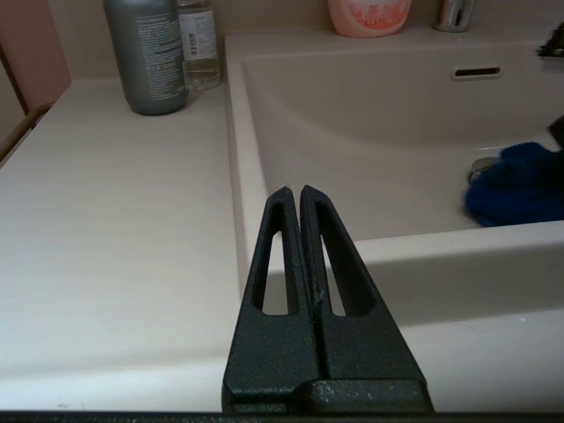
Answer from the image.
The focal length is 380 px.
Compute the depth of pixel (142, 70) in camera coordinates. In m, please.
approximately 0.39 meters
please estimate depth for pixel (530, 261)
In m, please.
approximately 0.20 meters
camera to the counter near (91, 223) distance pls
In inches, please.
approximately 11 inches
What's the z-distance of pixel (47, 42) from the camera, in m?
approximately 0.50 meters
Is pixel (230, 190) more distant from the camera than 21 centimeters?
yes
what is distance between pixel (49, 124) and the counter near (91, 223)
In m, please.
approximately 0.20 meters
